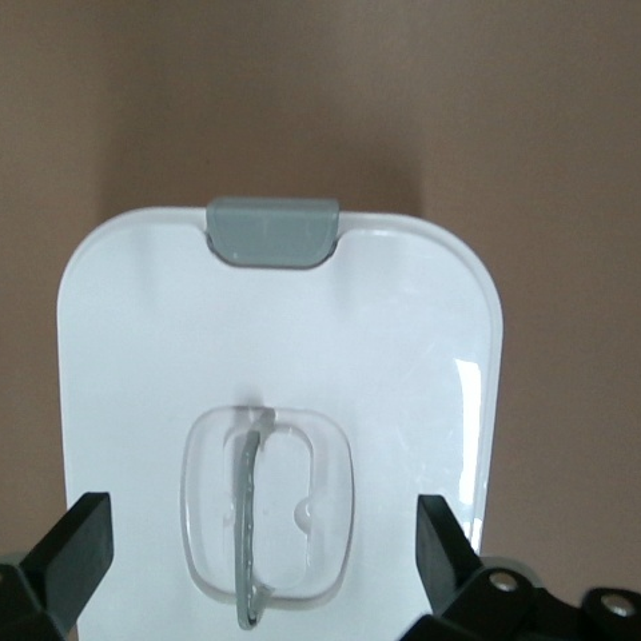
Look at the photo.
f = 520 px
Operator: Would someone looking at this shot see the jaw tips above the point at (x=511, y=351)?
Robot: no
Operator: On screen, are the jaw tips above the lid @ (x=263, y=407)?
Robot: no
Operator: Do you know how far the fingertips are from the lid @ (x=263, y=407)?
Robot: ~4.5 in
